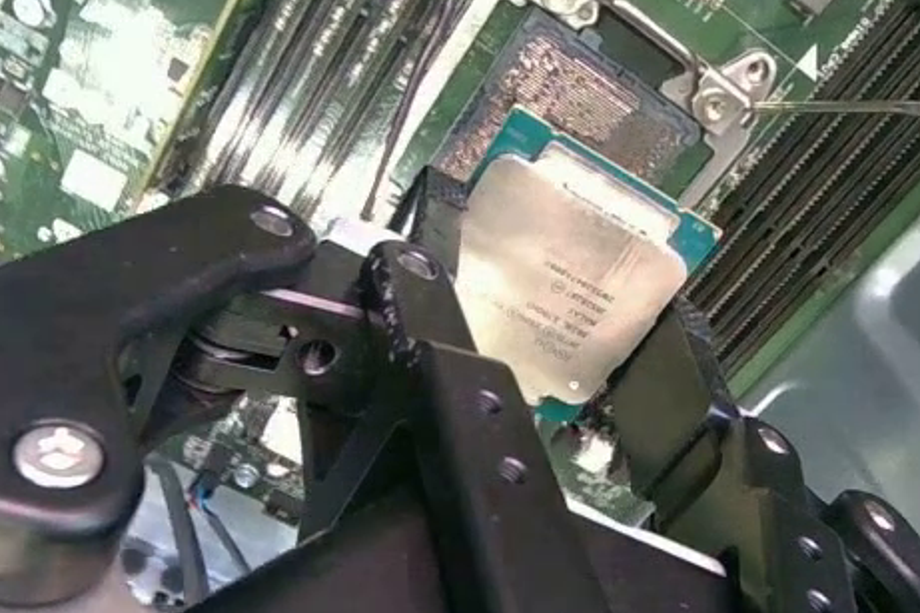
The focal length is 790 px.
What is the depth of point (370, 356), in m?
0.106
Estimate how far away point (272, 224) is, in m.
0.107
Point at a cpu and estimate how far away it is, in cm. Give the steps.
Position in the image: (565, 270)
Opposite edges: (461, 213), (648, 331)
Span in the image = √((648 - 461)² + (331 - 213)²) = 221 px
True span ≈ 4.3 cm
Distance from the camera = focal length · true span / span in the image = 790 · 4.3 / 221 = 15.4 cm
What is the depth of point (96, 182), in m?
0.203
